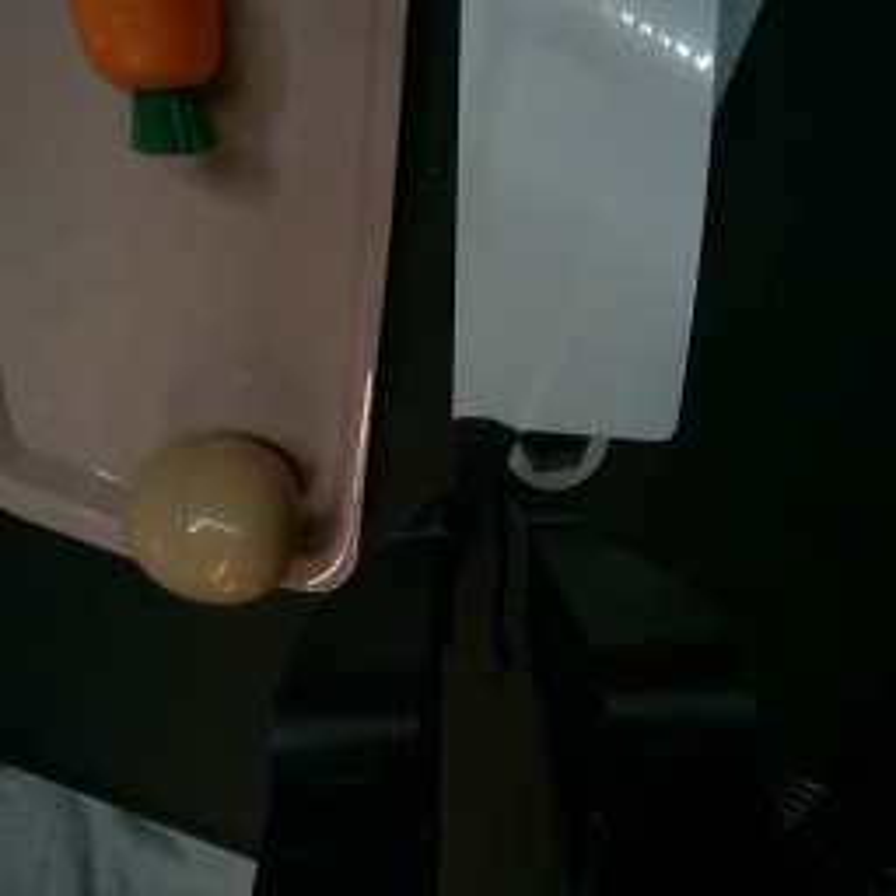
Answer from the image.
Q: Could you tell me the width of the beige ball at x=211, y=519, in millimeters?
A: 53 millimeters
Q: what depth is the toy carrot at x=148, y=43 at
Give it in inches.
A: 4.9 inches
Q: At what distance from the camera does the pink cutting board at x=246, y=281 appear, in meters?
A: 0.169 meters
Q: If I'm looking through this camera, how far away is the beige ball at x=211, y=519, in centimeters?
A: 16.3 centimeters
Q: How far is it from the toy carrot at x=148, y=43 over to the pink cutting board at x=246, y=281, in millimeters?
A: 54 millimeters
